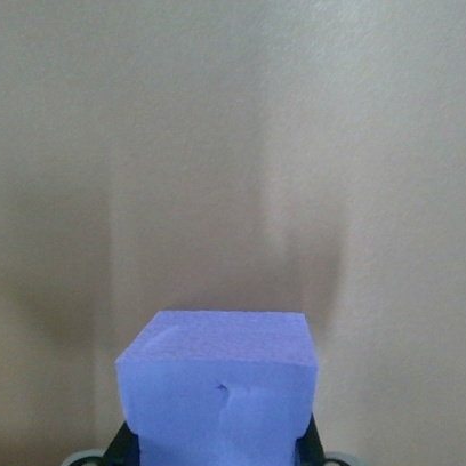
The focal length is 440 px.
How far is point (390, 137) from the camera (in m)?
0.173
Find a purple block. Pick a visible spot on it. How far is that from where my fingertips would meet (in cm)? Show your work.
Where the fingertips would meet: at (221, 446), depth ≈ 16.4 cm
Purple block: at (216, 385), depth ≈ 12.7 cm
Ahead = object depth - fingertip depth = 12.7 - 16.4 = -3.7 cm
Right of the fingertips ≈ 0.1 cm
Down from the fingertips ≈ -3.2 cm
Straight-line distance = √(ahead² + right² + down²) = √((-3.7)² + 0.1² + (-3.2)²) = 4.9 cm
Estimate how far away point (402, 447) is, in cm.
19.9
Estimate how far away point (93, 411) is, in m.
0.194
